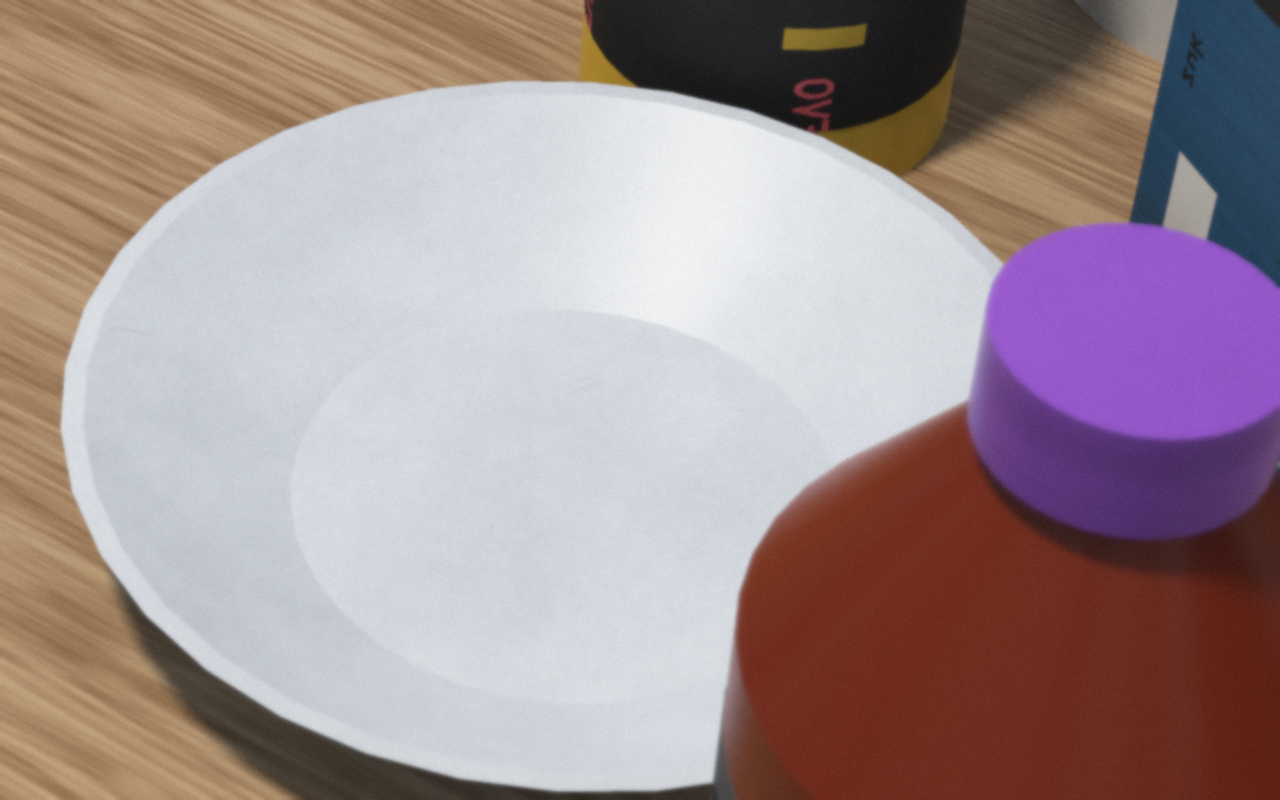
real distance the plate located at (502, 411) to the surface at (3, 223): 0.09 meters
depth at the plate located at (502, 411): 0.53 meters
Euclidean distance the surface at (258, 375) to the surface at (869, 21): 0.11 meters
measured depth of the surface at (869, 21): 0.55 meters
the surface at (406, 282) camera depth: 0.54 meters
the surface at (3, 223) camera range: 0.56 meters
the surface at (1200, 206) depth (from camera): 0.52 meters
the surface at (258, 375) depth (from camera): 0.52 meters
